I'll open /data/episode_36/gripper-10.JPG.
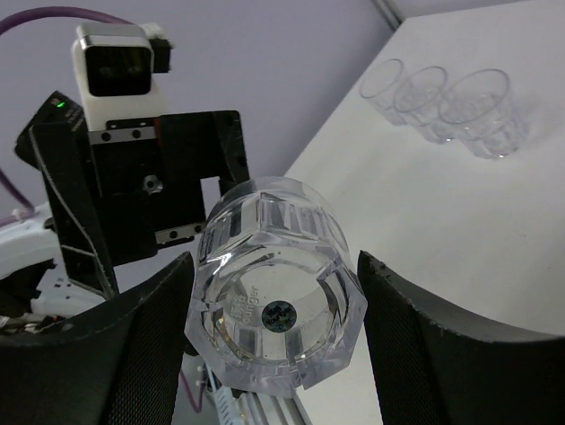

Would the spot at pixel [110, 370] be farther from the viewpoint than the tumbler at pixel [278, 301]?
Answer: no
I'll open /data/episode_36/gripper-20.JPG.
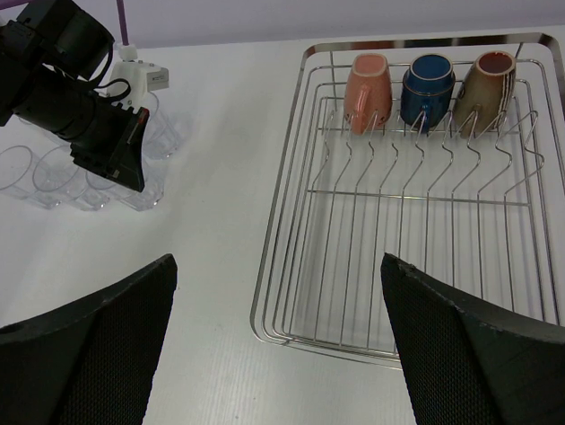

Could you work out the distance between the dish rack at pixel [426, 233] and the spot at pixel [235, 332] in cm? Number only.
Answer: 28
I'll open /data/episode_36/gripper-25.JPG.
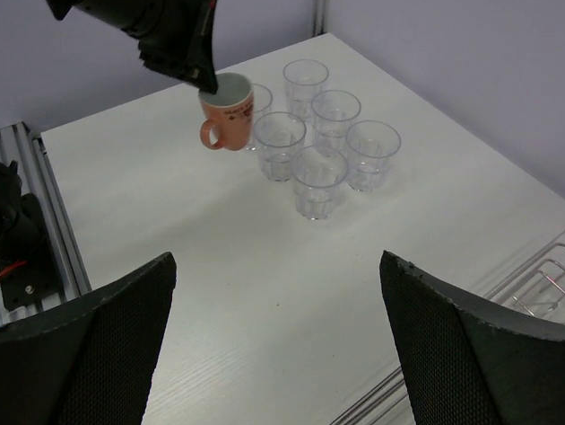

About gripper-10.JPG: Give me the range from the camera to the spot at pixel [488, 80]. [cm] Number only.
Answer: 43
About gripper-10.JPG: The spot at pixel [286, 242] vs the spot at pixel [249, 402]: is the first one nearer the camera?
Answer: yes
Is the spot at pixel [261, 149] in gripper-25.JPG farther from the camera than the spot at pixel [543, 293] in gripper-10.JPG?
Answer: yes
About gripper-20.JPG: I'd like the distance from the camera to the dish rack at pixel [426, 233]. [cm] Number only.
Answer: 45
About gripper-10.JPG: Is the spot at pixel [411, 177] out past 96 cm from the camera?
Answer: no
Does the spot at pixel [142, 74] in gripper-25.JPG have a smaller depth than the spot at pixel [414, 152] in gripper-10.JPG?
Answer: no
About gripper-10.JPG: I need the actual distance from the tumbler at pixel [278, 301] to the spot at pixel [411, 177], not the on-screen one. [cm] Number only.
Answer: 47
